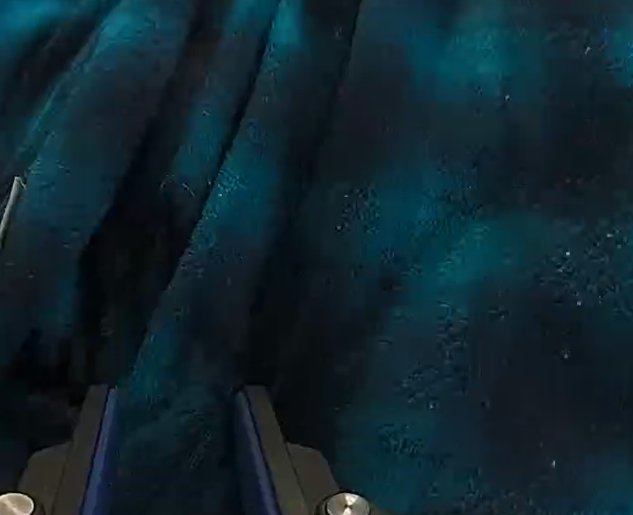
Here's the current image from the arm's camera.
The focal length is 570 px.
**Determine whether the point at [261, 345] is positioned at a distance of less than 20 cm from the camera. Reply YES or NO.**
YES

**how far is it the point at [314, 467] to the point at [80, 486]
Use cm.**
Around 3.9 cm.

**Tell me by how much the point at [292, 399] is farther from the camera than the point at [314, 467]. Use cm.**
Depth difference is 3.2 cm.

